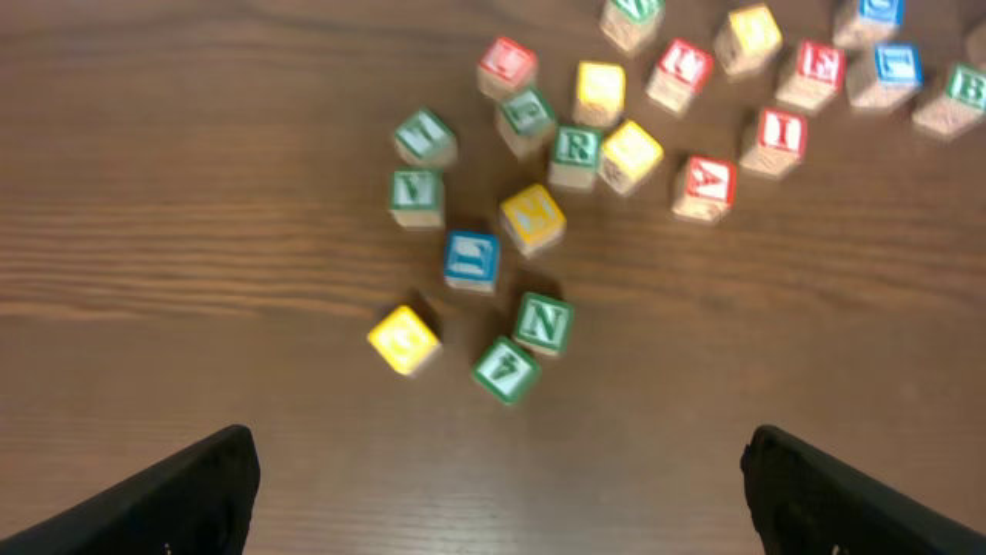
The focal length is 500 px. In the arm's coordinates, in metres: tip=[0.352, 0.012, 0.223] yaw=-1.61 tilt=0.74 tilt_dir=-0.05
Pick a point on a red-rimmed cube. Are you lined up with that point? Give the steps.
Red-rimmed cube: pixel (683, 71)
Spot straight below the gripper: (490, 432)
Offset right in the picture: about 0.129 m
Offset up in the picture: about 0.236 m
Picture right, in the arm's axes = (cos(yaw), sin(yaw)) = (cos(-1.61), sin(-1.61)) = (-0.039, -0.999)
Picture up, in the arm's axes = (-sin(yaw), cos(yaw)) = (0.999, -0.039)
Move = offset right * picture right + offset up * picture up = 0.129 * (-0.039, -0.999) + 0.236 * (0.999, -0.039) = (0.231, -0.138) m
Goal = tip + move = (0.352, 0.012) + (0.231, -0.138) = (0.583, -0.126) m
Distance to move = sqrt(0.231^2 + (-0.138)^2) = 0.269 m
Lined up (within 0.02 m)? 0.269 >= 0.02, so no
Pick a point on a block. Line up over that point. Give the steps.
Block: pixel (402, 338)
Spot straight below the gripper: (490, 432)
Offset right in the picture: about -0.053 m
Offset up in the picture: about 0.054 m
Picture right, in the arm's axes = (cos(yaw), sin(yaw)) = (cos(-1.61), sin(-1.61)) = (-0.039, -0.999)
Picture up, in the arm's axes = (-sin(yaw), cos(yaw)) = (0.999, -0.039)
Move = offset right * picture right + offset up * picture up = -0.053 * (-0.039, -0.999) + 0.054 * (0.999, -0.039) = (0.056, 0.051) m
Goal = tip + move = (0.352, 0.012) + (0.056, 0.051) = (0.408, 0.063) m
Distance to move = sqrt(0.056^2 + 0.051^2) = 0.076 m
Already lined up (within 0.02 m)? 0.076 >= 0.02, so no
